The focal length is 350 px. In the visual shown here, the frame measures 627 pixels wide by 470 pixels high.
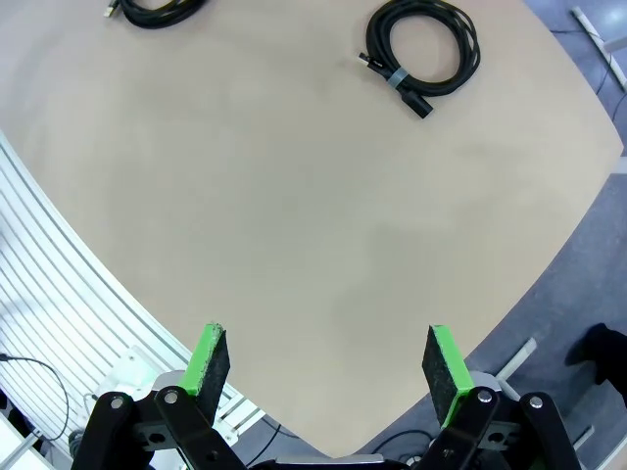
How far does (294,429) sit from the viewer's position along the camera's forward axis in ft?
1.279

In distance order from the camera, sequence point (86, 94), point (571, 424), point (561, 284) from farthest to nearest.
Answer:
point (571, 424) → point (561, 284) → point (86, 94)

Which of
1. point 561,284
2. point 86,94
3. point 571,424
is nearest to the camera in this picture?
point 86,94

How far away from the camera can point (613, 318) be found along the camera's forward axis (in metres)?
1.361

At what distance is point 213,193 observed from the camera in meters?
0.348

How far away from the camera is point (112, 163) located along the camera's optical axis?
0.338 m

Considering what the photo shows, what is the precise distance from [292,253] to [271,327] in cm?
8.4

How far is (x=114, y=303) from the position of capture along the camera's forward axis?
509mm

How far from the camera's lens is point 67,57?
0.314 meters

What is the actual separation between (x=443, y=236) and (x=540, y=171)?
152 mm

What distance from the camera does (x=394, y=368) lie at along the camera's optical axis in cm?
38.3

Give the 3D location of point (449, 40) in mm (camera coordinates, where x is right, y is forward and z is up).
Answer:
(150, 332, 227)

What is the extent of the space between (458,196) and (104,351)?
1.945 feet

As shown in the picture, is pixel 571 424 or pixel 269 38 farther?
pixel 571 424

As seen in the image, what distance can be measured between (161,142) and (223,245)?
129 millimetres

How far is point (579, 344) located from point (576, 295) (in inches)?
11.11

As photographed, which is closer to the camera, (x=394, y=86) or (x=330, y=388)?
(x=394, y=86)

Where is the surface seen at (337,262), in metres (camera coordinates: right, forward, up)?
(0.023, 0.363, -0.020)

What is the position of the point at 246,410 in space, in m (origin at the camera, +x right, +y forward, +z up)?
(-0.115, 0.538, -0.279)

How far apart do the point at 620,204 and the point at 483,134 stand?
162.4cm

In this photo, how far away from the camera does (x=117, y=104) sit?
12.93 inches

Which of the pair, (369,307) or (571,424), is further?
(571,424)

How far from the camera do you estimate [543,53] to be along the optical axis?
33.5 cm
